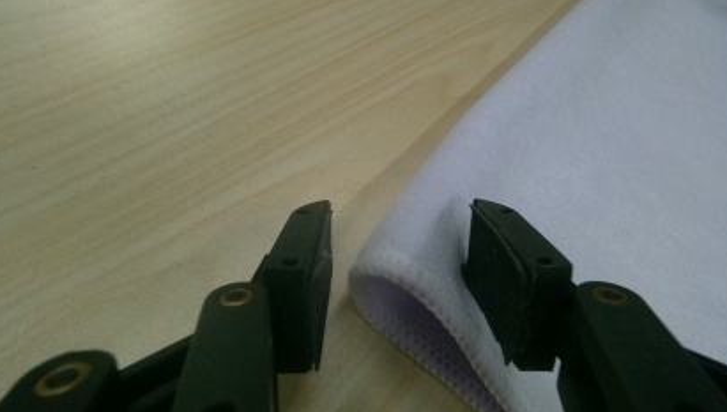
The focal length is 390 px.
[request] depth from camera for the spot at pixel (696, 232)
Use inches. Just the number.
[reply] 6.5
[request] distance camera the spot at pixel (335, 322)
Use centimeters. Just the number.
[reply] 10.7
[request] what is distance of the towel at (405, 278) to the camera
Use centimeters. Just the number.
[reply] 9.2
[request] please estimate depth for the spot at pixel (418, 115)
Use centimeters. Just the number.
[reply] 16.0
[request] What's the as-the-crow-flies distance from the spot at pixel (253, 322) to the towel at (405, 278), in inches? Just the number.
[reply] 1.6
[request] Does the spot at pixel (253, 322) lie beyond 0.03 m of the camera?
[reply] yes
